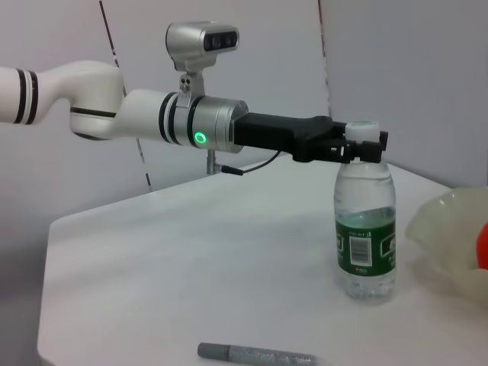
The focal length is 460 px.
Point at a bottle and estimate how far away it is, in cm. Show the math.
Position in the image: (364, 188)
Endpoints: (364, 162), (364, 299)
Size in the image = 299 − 162 = 137 px
Real size ≈ 14.3 cm
Distance = focal length × real size / size in the image = 460 × 14.3 / 137 = 48.0 cm
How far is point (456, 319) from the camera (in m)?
0.442
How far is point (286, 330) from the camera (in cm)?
46.7
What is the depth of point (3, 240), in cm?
84.2
